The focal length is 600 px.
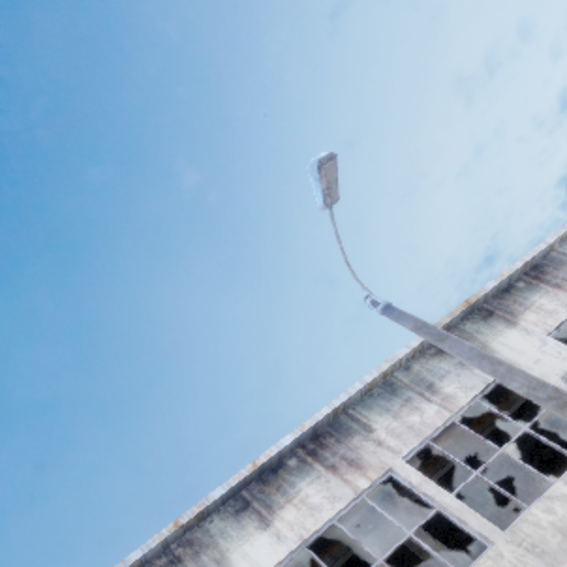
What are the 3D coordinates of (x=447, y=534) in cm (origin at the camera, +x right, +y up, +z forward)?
(776, -1218, 2834)

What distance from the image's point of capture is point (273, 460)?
44.7ft

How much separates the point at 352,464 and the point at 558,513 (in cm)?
425

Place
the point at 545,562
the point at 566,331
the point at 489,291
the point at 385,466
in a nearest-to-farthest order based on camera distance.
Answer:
the point at 545,562
the point at 385,466
the point at 489,291
the point at 566,331

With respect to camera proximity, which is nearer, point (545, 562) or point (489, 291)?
point (545, 562)

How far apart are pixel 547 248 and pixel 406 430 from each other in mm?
8080

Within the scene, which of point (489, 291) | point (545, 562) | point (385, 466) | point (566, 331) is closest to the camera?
point (545, 562)

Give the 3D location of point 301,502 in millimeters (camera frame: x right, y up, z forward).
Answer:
(379, -4965, 12963)

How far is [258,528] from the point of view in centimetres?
1243

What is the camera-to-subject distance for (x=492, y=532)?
40.4 ft

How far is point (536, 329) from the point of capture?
677 inches

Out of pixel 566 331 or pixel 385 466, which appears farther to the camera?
pixel 566 331

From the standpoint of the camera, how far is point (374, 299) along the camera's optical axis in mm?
11480

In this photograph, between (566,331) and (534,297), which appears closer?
(534,297)

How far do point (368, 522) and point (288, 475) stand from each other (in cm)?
358

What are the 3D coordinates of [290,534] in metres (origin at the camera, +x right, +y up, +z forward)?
(0.13, -5.46, 12.32)

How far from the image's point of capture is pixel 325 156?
10898 millimetres

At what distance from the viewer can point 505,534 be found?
12283 mm

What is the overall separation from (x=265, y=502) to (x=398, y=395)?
4560 millimetres

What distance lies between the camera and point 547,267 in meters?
19.3

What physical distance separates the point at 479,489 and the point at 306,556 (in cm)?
1365

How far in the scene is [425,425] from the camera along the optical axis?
48.1 ft

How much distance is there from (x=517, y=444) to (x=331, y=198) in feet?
75.3
